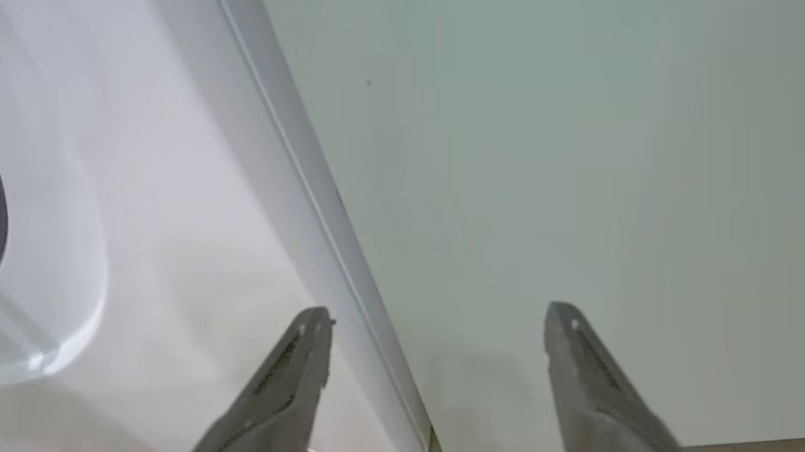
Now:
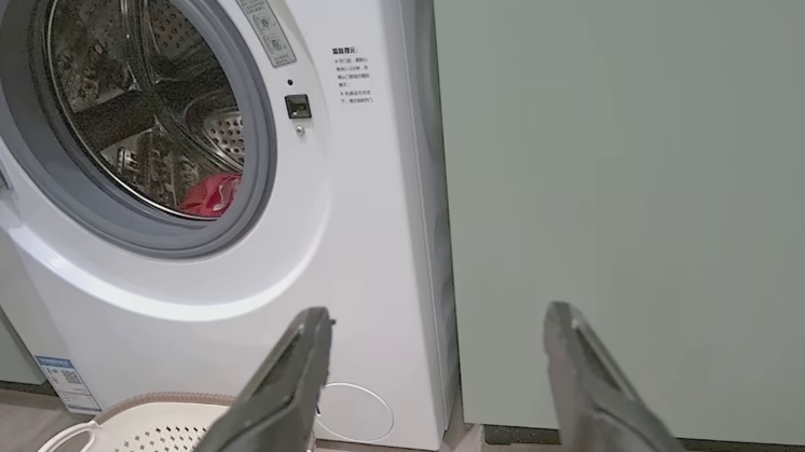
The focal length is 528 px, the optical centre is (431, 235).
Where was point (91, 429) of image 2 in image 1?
out of view
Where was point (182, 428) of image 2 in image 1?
out of view
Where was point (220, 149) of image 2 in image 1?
hidden
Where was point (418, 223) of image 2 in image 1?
[274, 187]
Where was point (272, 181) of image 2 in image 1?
out of view
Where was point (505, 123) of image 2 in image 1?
out of view
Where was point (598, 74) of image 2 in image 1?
out of view
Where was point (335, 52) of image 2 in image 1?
out of view
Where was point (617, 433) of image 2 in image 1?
on the gripper
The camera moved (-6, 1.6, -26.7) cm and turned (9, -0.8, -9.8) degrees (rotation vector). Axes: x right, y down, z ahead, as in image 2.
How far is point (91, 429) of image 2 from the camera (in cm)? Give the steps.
In image 1: out of view, so can't triangulate
Depth by eye ≈ 62.3 cm
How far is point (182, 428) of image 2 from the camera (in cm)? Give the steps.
In image 1: out of view, so can't triangulate
Depth by eye ≈ 67.7 cm
